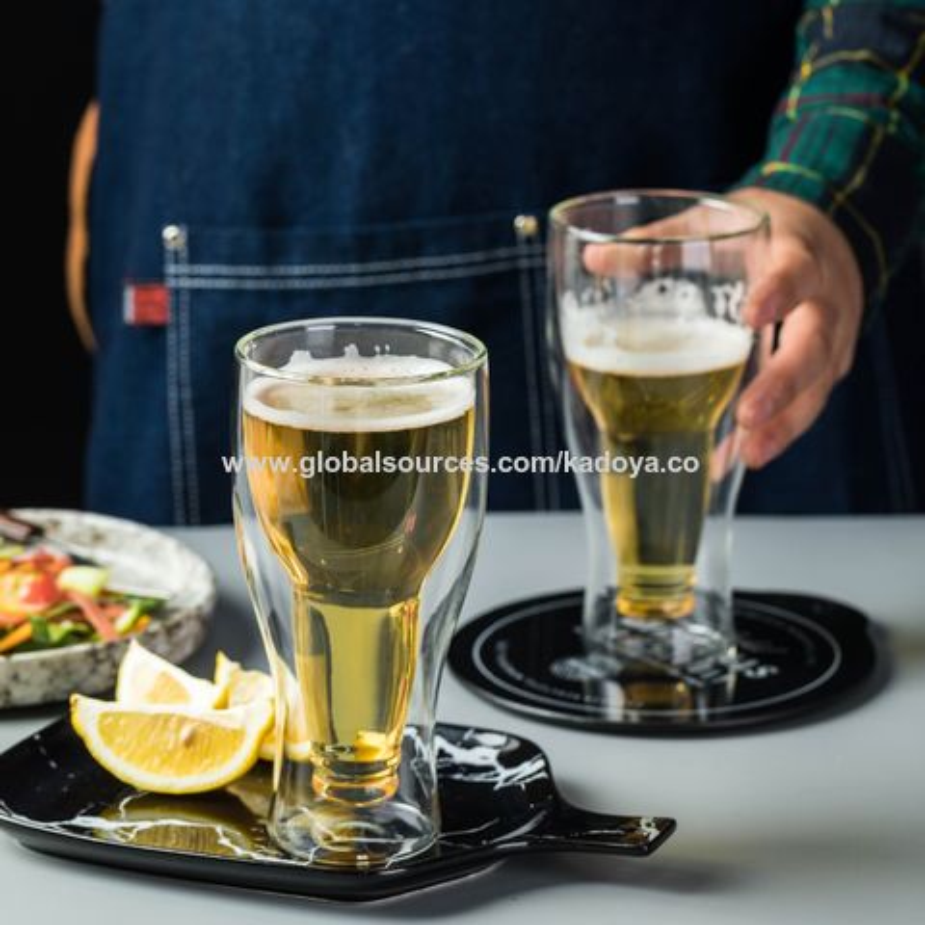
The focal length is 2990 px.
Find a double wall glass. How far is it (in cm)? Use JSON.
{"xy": [359, 565], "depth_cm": 91.8}
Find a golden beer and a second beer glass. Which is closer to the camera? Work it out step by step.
Golden beer: pixel (359, 540), depth ≈ 91.2 cm
Second beer glass: pixel (654, 411), depth ≈ 107.5 cm
Compare the depths: 91.2 < 107.5
Answer: golden beer
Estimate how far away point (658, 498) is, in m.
1.09
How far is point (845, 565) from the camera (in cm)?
120.0
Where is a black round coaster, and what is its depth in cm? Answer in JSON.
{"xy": [658, 696], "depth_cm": 105.6}
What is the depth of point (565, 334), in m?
1.10
